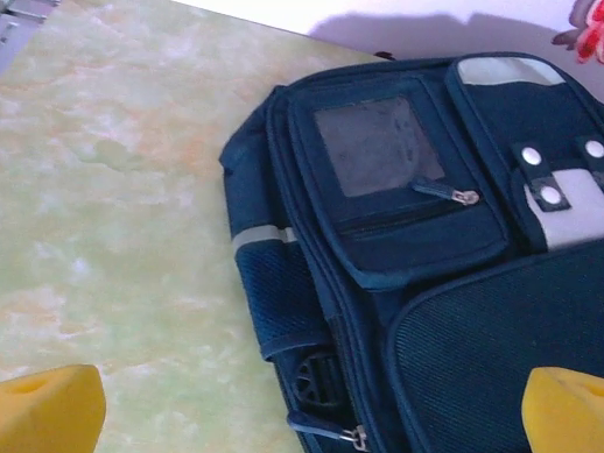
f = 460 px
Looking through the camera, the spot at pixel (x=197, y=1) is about 0.47 m away.
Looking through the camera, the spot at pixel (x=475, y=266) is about 0.28 m away.
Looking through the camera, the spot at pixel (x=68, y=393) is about 0.08 m away.
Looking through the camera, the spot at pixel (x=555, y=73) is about 0.39 m away.
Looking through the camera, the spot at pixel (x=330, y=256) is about 0.28 m away.
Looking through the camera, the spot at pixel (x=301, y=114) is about 0.34 m away.
